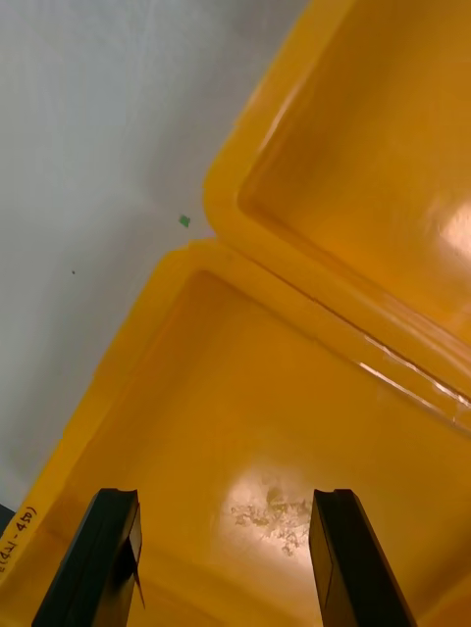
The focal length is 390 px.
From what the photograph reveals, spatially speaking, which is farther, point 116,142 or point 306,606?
point 306,606

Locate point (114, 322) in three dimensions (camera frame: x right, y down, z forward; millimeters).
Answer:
(-77, 7, 264)

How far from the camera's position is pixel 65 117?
0.226 metres

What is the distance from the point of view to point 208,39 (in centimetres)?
21.1

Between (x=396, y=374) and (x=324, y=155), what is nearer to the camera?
(x=396, y=374)

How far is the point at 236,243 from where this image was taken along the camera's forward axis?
17.6cm

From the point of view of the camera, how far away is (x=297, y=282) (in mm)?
180

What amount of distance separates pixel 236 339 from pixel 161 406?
7.5 centimetres

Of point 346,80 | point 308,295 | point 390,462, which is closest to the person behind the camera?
point 308,295

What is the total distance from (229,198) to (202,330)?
109 millimetres

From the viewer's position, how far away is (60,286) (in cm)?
25.7

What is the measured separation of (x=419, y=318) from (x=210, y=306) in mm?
128

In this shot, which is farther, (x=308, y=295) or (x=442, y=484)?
(x=442, y=484)

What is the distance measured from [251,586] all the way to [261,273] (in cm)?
28.3

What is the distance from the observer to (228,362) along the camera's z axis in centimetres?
26.4

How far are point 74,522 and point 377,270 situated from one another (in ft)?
0.997

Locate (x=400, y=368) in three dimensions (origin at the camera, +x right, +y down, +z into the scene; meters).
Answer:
(0.085, 0.027, 0.189)

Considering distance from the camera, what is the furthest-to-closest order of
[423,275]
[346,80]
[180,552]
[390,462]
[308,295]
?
[180,552] > [390,462] > [423,275] > [346,80] > [308,295]

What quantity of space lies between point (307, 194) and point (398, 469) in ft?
0.673

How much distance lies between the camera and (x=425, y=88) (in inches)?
8.29

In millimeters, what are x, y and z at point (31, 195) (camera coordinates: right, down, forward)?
(-122, -74, 241)

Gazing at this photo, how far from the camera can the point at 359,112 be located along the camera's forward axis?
0.216 meters

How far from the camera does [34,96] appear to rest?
0.224m
